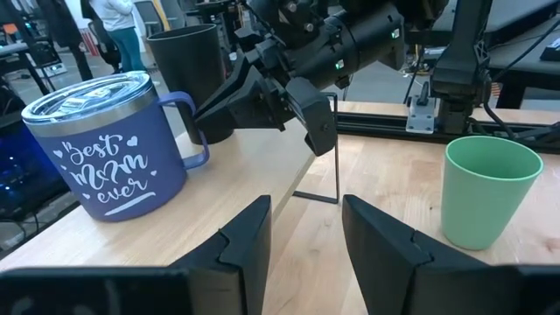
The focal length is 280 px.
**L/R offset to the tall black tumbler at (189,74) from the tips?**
11.0 cm left

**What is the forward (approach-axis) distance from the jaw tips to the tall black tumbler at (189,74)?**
roughly 21.7 cm

